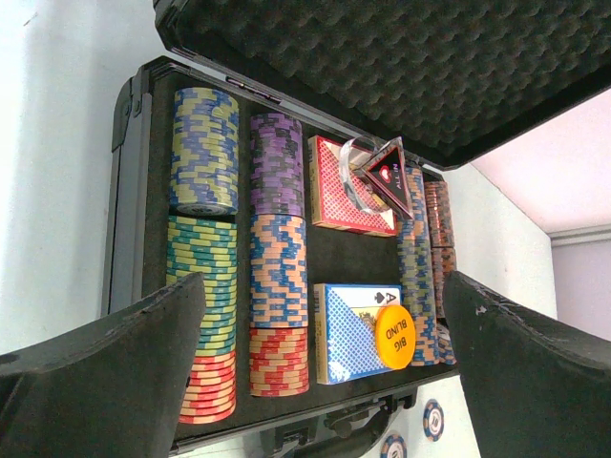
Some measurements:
how much further does the gripper need to advance to be level with the orange button at (395, 333)
~0.061m.
Camera view: the orange button at (395, 333) left or right of the gripper?
Right.
